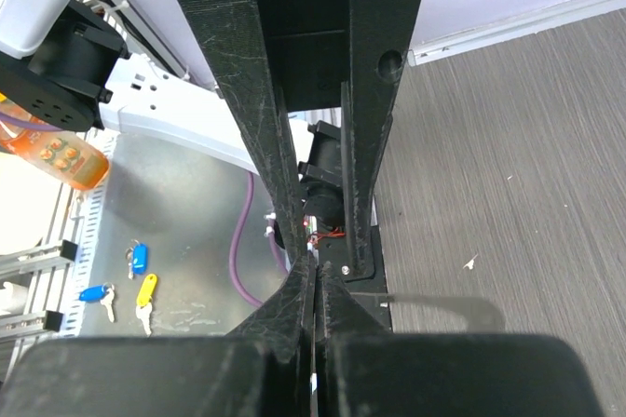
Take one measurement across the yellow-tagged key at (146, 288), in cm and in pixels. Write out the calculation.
Physical size ≈ 4.9 cm
Opposite edges: (141, 307), (151, 274)
Apparent size = √((151 − 141)² + (307 − 274)²) = 34 px
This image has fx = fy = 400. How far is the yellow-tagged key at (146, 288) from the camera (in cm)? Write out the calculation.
Depth = focal length × physical size / apparent size = 400 × 4.9 / 34 = 57.6 cm
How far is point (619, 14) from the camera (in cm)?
53.4
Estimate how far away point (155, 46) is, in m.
0.621
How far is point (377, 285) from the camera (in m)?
0.488
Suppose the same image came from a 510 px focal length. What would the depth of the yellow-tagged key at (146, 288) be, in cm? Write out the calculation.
Depth = focal length × physical size / apparent size = 510 × 4.9 / 34 = 73.5 cm
